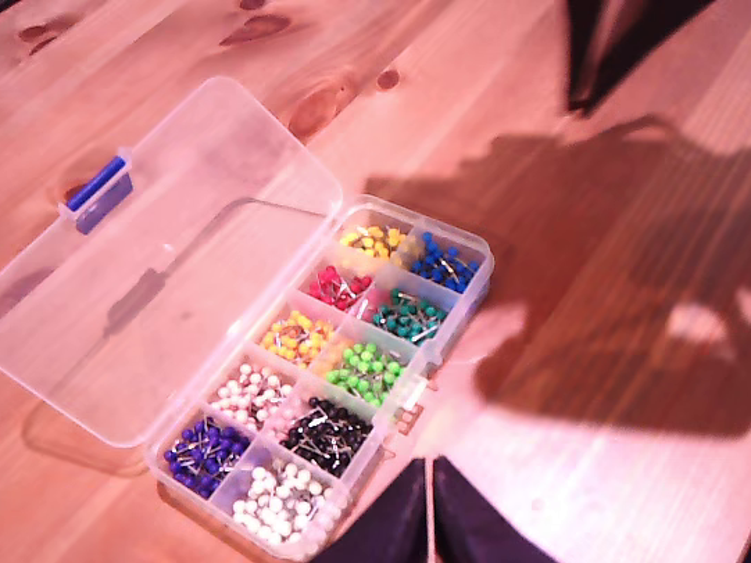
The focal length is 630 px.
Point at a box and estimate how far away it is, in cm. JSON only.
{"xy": [156, 284], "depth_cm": 25.5}
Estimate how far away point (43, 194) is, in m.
0.289
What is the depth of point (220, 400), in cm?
21.7
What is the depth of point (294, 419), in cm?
20.9
